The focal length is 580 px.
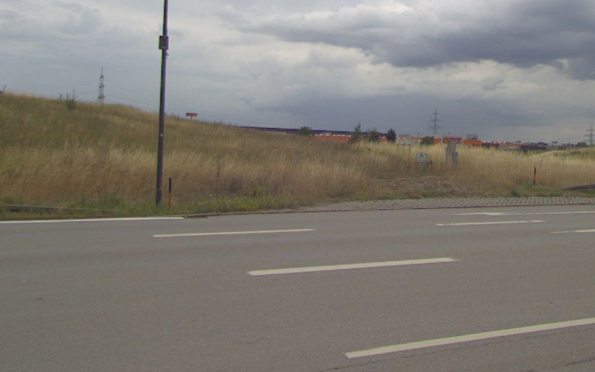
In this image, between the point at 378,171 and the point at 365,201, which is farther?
the point at 378,171

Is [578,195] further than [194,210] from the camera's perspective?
Yes

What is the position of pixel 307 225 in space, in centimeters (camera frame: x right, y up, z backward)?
(22, -73, -1145)

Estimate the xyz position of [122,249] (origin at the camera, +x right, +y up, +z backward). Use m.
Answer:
(-2.51, -0.87, -8.63)

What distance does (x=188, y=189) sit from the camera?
1834 centimetres

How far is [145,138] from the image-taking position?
27042 mm

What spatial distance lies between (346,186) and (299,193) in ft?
10.4

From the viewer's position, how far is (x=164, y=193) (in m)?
17.1

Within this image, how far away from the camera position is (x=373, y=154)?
30179 millimetres

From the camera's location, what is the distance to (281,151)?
2797 cm

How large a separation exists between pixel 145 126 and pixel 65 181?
16.8 metres

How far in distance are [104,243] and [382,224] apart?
5.38m

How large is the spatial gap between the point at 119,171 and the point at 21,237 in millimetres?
9697

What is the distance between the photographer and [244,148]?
28373 millimetres

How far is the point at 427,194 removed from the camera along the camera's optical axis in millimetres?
19476

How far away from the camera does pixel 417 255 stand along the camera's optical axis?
8127 millimetres

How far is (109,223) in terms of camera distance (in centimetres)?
1160

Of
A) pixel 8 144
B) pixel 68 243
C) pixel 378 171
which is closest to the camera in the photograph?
pixel 68 243

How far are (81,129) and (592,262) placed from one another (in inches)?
1044

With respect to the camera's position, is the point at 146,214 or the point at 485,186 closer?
the point at 146,214

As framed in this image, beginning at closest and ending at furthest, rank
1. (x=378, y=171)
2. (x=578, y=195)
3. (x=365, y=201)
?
1. (x=365, y=201)
2. (x=578, y=195)
3. (x=378, y=171)

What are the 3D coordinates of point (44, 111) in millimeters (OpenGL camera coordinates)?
(-14367, 4098, -33820)

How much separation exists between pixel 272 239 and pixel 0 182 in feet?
34.1
